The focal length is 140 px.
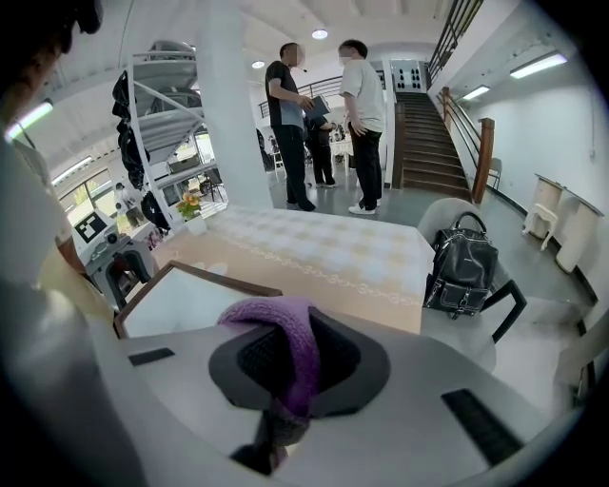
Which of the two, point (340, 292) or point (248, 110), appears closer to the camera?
point (340, 292)

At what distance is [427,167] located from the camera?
1.849 metres

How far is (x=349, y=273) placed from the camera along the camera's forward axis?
24.1 centimetres

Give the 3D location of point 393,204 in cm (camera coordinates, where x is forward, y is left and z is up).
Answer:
(154.8, -105.1, 42.7)

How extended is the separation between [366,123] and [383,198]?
1040 millimetres

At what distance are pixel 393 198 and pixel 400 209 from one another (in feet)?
1.130

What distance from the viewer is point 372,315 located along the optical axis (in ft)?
0.568

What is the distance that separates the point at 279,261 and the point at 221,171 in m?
0.946

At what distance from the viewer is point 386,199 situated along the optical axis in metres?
1.678

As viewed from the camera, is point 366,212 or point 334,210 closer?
point 366,212

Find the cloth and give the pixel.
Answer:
(290, 334)

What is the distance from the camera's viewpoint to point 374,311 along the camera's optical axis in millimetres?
177

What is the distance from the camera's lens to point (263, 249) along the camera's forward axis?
0.337 metres

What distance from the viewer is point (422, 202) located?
151.5 cm

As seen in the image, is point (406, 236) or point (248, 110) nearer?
point (406, 236)

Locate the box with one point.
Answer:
(182, 300)

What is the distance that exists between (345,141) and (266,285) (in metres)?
2.831

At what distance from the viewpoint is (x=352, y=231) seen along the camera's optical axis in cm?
34.4

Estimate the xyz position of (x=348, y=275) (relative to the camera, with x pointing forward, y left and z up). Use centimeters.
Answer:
(23.8, -7.4, -6.2)
